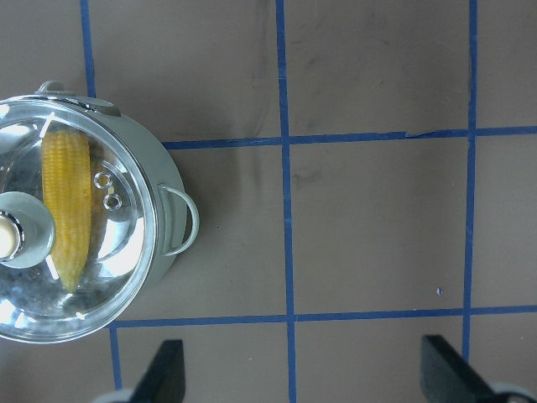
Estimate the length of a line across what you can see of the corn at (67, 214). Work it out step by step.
Real span ≈ 17.5 cm
Opposite edges: (65, 130), (70, 291)
Span in pixels = √((70 − 65)² + (291 − 130)²) = 161 px
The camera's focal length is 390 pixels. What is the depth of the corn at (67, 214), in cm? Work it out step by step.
Depth = focal length × real span ÷ span in pixels = 390 × 17.5 ÷ 161 = 42.4 cm
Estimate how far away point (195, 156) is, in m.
0.50
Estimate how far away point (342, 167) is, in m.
0.50
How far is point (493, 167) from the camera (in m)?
0.50
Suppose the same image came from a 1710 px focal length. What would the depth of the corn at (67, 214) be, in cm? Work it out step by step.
Depth = focal length × real span ÷ span in pixels = 1710 × 17.5 ÷ 161 = 185.9 cm
